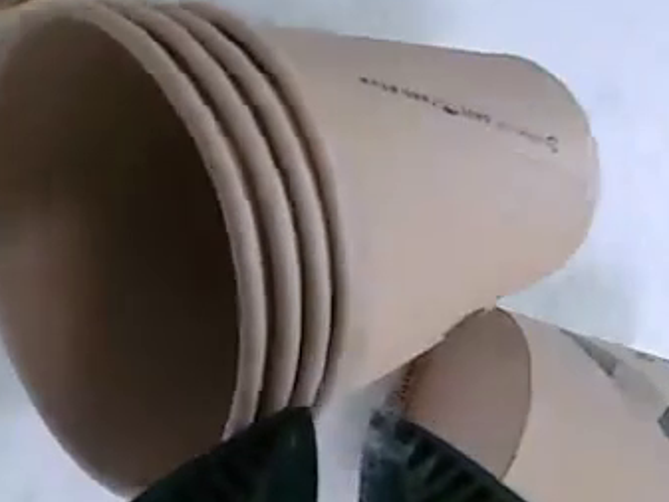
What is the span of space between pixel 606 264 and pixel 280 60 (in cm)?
14.8

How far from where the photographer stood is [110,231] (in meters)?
0.175

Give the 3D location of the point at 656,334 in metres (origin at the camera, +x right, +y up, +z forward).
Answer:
(0.096, -0.025, 0.264)

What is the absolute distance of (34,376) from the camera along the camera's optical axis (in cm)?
16.8

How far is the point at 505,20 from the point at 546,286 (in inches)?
2.80

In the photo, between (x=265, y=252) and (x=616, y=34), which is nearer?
(x=265, y=252)

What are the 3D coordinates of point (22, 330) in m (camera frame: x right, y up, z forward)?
(-0.058, -0.015, 0.168)

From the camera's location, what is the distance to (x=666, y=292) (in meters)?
0.266

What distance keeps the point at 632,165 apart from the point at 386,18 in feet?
0.298

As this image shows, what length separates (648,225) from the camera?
262 millimetres

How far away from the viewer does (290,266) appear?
133 millimetres

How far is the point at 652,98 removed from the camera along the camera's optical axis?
0.263 meters

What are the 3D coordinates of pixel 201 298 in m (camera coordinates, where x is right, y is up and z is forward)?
(-0.027, -0.010, 0.184)

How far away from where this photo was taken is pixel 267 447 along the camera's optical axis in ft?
0.411

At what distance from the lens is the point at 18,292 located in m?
0.167

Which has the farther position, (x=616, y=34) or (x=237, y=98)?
(x=616, y=34)

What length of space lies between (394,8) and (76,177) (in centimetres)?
9.0

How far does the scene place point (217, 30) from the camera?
0.138m

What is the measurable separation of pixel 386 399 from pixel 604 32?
121 millimetres
